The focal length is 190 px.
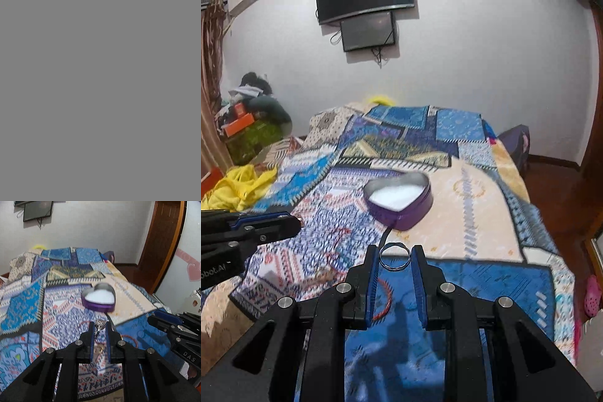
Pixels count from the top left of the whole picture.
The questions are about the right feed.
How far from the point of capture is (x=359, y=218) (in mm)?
272

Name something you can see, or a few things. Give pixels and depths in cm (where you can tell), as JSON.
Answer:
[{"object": "yellow cloth", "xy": [240, 185], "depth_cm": 50.8}, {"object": "plain silver band ring", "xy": [394, 256]}, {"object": "wall screen", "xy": [367, 29]}]

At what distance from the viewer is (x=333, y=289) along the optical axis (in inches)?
2.88

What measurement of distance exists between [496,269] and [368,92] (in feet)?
5.03

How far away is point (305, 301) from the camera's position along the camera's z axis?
0.220 ft

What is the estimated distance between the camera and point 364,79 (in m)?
1.26

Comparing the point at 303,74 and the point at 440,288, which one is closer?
the point at 440,288

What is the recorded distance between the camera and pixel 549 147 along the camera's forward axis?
138.5 centimetres

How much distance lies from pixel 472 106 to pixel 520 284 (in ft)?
4.88

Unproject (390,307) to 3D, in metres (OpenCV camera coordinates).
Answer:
(-0.010, 0.099, 0.157)

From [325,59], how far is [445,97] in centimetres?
101.7

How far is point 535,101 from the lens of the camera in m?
1.14

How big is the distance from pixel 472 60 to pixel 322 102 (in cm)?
127.3

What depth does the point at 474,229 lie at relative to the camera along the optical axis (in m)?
0.22

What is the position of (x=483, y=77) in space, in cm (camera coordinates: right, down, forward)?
(63.0, -93.8, 112.8)

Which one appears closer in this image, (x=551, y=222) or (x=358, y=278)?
(x=358, y=278)

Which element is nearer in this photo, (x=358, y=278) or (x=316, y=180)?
(x=358, y=278)

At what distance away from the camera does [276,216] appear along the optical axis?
13.7 centimetres
